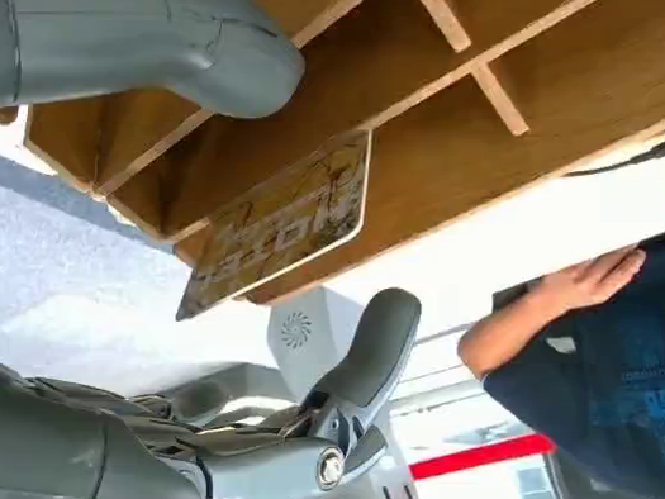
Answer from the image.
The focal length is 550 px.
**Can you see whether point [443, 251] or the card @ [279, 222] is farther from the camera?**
point [443, 251]

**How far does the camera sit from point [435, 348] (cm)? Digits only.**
316.7

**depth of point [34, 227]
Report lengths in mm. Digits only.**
1659

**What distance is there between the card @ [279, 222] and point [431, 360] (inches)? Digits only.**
128.5

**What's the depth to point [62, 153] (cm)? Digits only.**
14.5

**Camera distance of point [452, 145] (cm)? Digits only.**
15.6

